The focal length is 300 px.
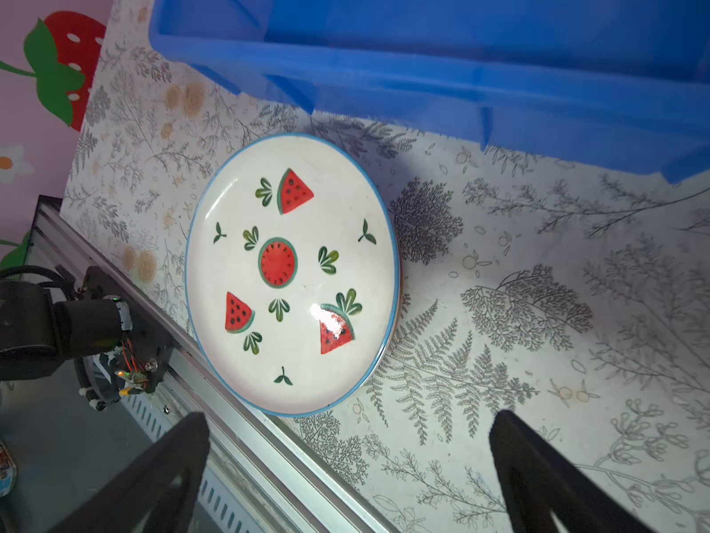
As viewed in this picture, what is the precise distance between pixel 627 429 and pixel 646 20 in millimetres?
225

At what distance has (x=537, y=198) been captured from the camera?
20.2 cm

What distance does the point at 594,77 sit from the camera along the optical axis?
10.9 cm

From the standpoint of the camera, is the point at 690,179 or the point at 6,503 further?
the point at 6,503

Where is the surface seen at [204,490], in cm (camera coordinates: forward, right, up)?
(32.0, -16.0, -22.3)

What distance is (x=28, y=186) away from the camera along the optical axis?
487 mm

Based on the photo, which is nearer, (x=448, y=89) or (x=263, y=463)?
(x=448, y=89)

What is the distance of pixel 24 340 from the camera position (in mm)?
272

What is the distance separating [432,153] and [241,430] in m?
0.303

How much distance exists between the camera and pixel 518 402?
204 millimetres

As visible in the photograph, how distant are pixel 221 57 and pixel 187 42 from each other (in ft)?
0.137

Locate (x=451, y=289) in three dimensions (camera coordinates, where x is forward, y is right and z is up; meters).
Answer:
(0.224, 0.072, -0.016)

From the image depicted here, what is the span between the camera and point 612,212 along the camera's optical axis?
186mm

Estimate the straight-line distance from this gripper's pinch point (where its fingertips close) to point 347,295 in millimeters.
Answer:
132

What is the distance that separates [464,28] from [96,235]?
520mm

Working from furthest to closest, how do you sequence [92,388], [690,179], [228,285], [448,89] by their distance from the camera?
[92,388], [228,285], [690,179], [448,89]

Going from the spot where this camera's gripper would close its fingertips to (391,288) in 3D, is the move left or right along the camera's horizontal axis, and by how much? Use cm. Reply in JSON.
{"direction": "right", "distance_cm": 2.7}

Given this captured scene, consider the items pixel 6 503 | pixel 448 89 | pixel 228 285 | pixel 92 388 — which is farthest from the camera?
pixel 6 503

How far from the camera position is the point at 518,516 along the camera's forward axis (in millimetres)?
83

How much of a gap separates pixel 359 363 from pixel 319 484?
12.9 cm

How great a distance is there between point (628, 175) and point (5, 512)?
3.086 feet

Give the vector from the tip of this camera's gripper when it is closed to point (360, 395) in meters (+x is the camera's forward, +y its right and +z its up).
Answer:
(0.157, 0.007, -0.052)

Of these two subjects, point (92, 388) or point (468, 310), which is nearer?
point (468, 310)

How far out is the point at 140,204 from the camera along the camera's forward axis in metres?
0.388

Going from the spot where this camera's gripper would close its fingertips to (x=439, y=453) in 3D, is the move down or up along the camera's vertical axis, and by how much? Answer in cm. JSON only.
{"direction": "down", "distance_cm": 8.1}

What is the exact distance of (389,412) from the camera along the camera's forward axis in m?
0.241

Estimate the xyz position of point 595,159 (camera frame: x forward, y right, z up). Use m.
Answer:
(0.178, 0.143, 0.059)
